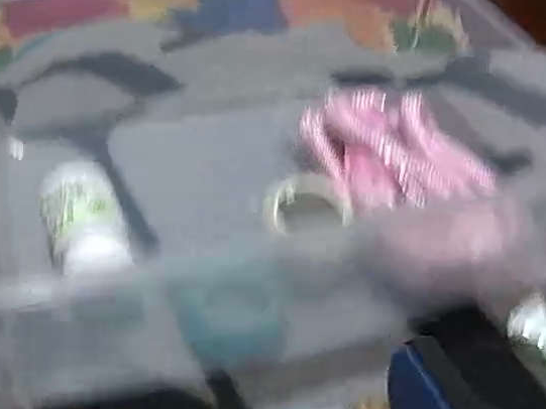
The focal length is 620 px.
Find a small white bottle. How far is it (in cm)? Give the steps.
Location: (82, 216)
Edge pixels: (46, 229), (119, 209)
Apparent size = sqrt((119 - 46)^2 + (229 - 209)^2) = 76 px
Physical size: about 2.8 cm
Depth = focal length * physical size / apparent size = 620 * 2.8 / 76 = 22.8 cm
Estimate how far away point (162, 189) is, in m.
0.272
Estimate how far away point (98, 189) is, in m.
0.231
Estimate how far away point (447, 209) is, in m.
0.172
